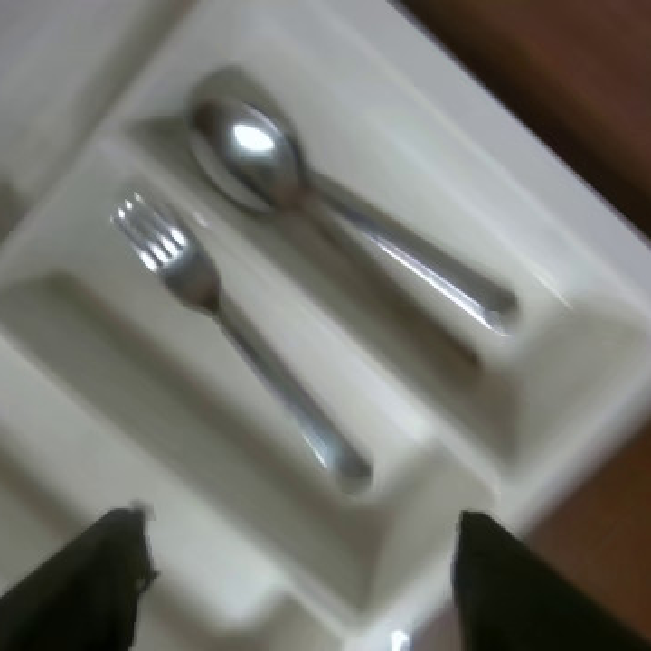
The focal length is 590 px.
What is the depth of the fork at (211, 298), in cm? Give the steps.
Real size ≈ 19.2 cm
Edges: (125, 199), (370, 480)
Size in the image = √((370 - 125)² + (480 - 199)²) = 373 px
Depth = focal length × real size / size in the image = 590 × 19.2 / 373 = 30.4 cm
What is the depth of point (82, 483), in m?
0.322
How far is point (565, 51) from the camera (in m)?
0.289
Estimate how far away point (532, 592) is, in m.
0.066
